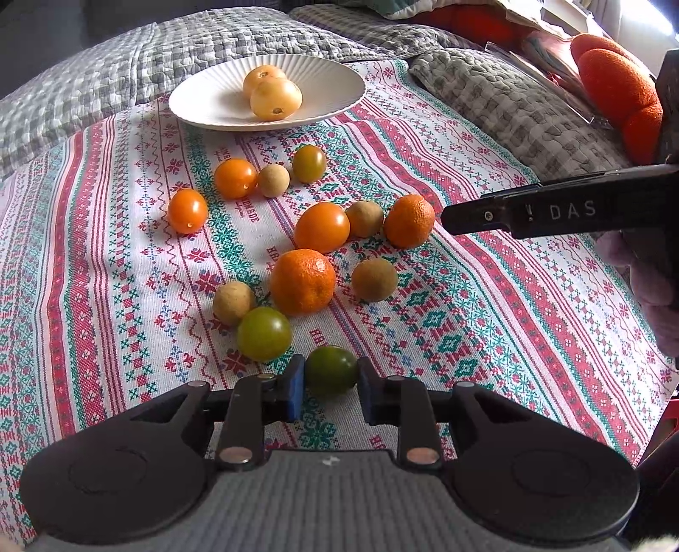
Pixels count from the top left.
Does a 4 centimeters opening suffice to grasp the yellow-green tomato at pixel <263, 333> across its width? Yes.
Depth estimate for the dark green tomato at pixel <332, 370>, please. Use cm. 14.3 centimeters.
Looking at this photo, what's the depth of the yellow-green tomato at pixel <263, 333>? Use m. 0.156 meters.
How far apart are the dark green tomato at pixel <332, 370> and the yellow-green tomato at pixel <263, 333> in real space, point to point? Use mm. 40 millimeters.
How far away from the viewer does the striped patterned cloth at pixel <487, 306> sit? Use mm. 195 millimeters.
